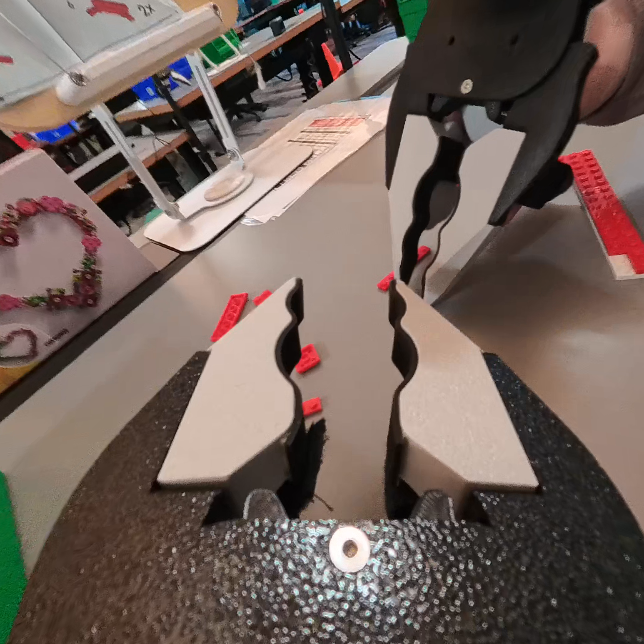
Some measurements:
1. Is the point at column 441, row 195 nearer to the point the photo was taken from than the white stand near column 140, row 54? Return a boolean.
true
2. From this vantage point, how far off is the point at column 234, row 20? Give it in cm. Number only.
41.4
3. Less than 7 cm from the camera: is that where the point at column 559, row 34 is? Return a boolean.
false
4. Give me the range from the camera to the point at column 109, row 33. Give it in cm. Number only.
32.3
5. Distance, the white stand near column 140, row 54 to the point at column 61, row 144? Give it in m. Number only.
3.751
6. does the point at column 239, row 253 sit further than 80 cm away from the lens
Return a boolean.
false
